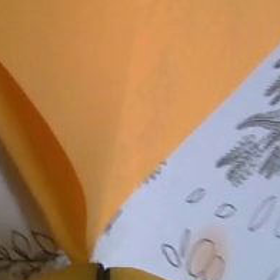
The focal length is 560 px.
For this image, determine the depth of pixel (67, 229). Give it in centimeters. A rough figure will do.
~10 centimeters
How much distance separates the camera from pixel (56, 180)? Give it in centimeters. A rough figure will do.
~9 centimeters
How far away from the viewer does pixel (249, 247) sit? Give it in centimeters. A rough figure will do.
~14 centimeters
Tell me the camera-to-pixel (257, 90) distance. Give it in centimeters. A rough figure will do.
~13 centimeters
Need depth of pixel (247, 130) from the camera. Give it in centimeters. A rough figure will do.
~13 centimeters
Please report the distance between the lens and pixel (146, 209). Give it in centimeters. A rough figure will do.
~11 centimeters
